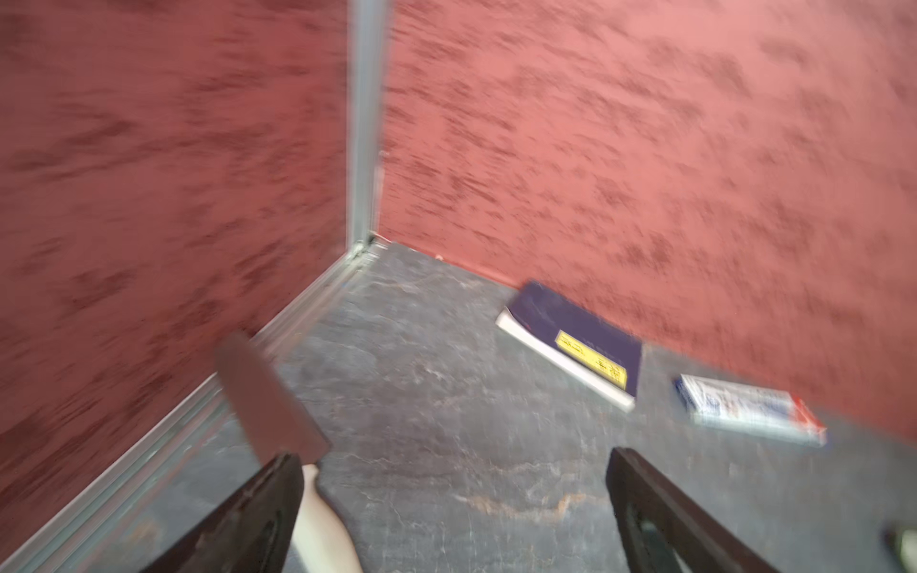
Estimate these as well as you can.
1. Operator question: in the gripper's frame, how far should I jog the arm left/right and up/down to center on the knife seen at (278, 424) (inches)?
Left 6.1 inches and down 5.6 inches
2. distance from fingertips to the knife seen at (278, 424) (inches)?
9.8 inches
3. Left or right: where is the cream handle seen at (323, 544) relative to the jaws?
Left
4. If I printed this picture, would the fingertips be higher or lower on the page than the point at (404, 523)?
Higher
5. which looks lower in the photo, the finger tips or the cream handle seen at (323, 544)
The cream handle seen at (323, 544)
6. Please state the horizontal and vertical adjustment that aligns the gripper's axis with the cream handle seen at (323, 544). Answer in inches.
Left 3.5 inches and down 6.1 inches
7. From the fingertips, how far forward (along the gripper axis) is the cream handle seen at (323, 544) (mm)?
55 millimeters
